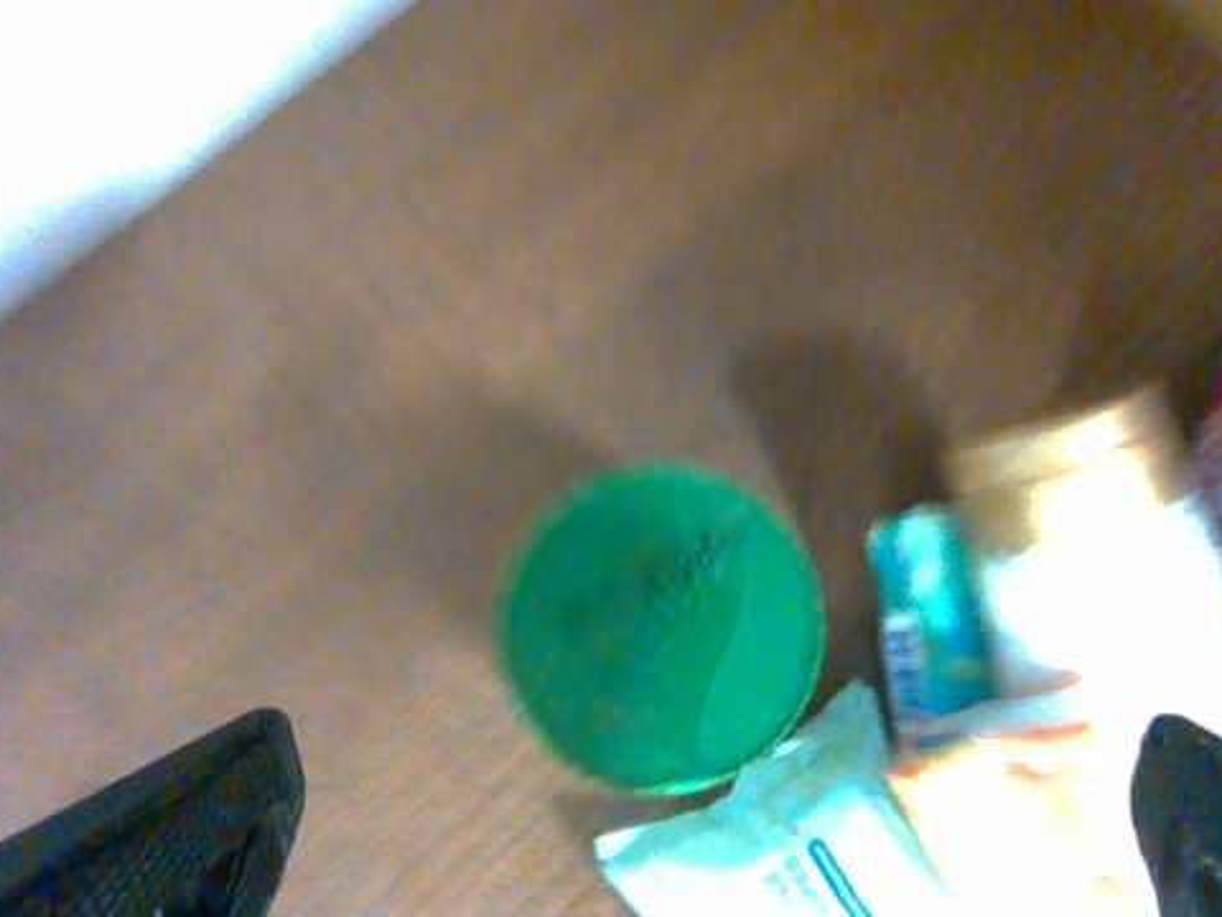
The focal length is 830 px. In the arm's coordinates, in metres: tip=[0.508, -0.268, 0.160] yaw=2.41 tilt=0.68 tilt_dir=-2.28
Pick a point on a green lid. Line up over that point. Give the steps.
Green lid: at (660, 607)
Spot straight below the gripper: (714, 722)
Offset right in the picture ≈ -0.011 m
Offset up in the picture ≈ 0.023 m
Picture right, in the arm's axes = (cos(yaw), sin(yaw)) = (cos(2.41), sin(2.41)) = (-0.744, 0.668)
Picture up, in the arm's axes = (-sin(yaw), cos(yaw)) = (-0.668, -0.744)
Move = offset right × picture right + offset up × picture up = -0.011 × (-0.744, 0.668) + 0.023 × (-0.668, -0.744) = (-0.007, -0.024) m
New position = tip + move = (0.508, -0.268) + (-0.007, -0.024) = (0.501, -0.292) m
Length of the move = √((-0.007)² + (-0.024)²) = 0.025 m
Already lined up (within 0.02 m)? 0.025 ≥ 0.02, so no
